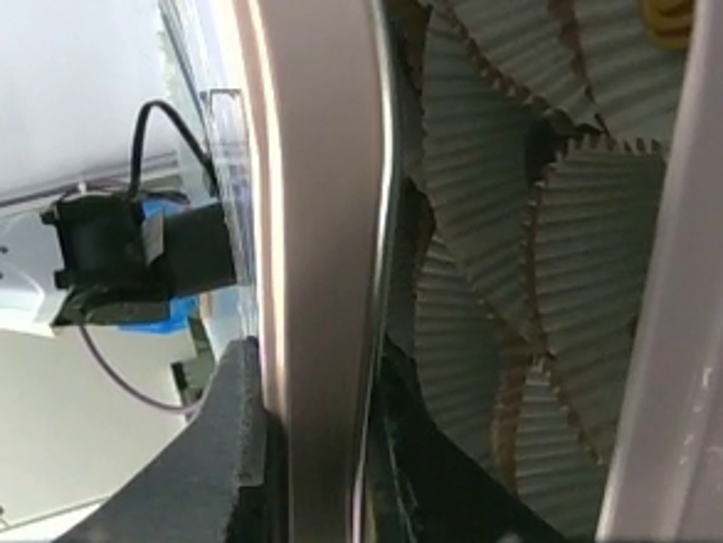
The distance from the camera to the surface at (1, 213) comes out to 1055 millimetres.
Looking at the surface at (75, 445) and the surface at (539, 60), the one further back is the surface at (75, 445).
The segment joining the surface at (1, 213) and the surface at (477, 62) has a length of 960 millimetres.
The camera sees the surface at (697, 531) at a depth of 133 millimetres.
